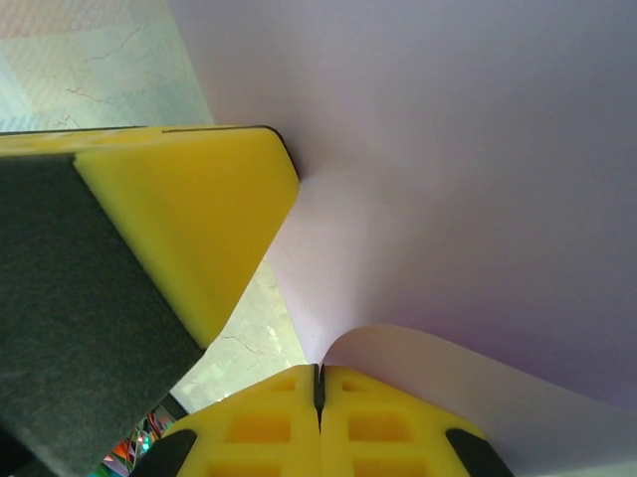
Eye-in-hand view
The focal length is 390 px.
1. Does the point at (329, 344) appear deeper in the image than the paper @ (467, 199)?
Yes.
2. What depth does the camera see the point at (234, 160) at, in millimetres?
67 mm.
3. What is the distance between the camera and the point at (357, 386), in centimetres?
7.9 cm.
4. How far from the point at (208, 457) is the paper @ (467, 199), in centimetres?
5.5 cm.
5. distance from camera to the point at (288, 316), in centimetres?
12.0 cm.
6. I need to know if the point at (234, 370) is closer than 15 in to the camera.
Yes.
